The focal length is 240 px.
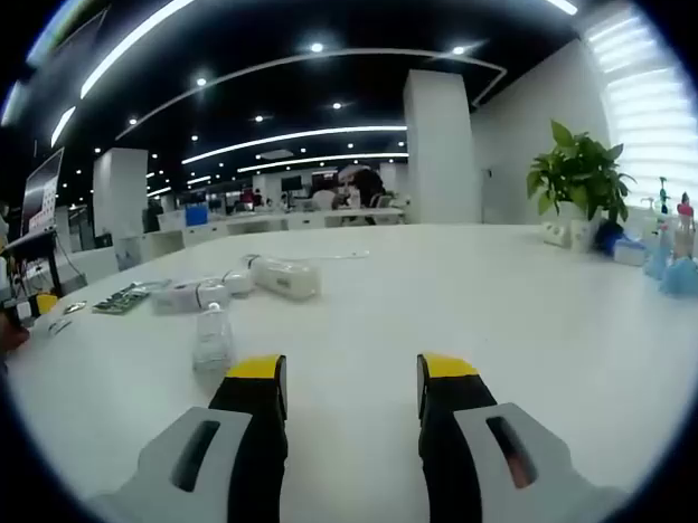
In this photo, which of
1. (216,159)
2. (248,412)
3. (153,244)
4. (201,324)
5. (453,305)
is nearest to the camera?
(248,412)

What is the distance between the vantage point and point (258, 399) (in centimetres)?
7.2

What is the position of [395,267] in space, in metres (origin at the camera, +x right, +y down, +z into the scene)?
(0.078, 0.010, 0.395)

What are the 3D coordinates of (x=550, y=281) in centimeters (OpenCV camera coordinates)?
(30.7, 3.2, 26.2)

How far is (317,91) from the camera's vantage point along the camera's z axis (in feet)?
9.625

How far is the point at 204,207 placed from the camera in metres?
2.772

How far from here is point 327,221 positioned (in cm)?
255.7

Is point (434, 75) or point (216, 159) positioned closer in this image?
point (434, 75)

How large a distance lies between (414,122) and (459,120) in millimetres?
559

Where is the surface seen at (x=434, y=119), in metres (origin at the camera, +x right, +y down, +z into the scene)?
(1.002, -1.666, 2.275)

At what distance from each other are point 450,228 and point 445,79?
256.3cm

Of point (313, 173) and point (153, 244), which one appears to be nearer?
point (153, 244)

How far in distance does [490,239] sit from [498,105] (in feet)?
10.452

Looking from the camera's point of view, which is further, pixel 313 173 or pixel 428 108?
pixel 313 173

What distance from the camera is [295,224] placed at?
2.482 meters

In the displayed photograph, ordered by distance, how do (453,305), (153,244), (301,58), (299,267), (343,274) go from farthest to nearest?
(153,244) → (301,58) → (343,274) → (299,267) → (453,305)

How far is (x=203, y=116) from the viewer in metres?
3.010

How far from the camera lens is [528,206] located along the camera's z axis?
2.068m

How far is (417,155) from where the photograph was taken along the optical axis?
2.507 metres

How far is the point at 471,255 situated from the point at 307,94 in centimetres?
376.1

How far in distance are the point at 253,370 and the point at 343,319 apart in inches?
5.86

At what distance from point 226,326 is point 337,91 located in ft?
12.704

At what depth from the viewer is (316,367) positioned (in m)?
0.161
